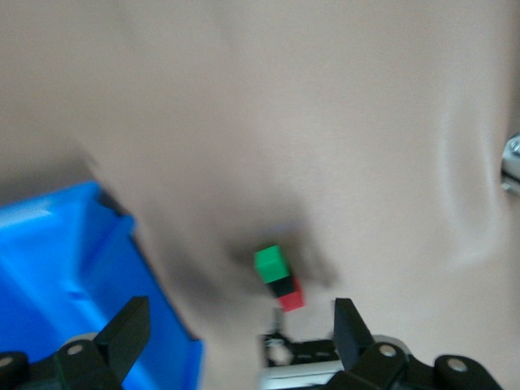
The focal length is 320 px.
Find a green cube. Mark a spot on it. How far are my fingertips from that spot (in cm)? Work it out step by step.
Where the fingertips would meet: pixel (242, 317), depth ~ 16.4 cm
Green cube: pixel (270, 262), depth ~ 37.9 cm
Ahead = object depth - fingertip depth = 37.9 - 16.4 = 21.5 cm
Right of the fingertips ~ 2.0 cm
Down from the fingertips ~ 1.4 cm
Total distance = sqrt(ahead**2 + right**2 + down**2) = sqrt(21.5**2 + 2.0**2 + 1.4**2) = 21.6 cm
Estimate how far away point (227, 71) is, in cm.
33.4
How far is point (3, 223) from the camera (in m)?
0.362
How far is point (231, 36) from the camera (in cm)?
32.0
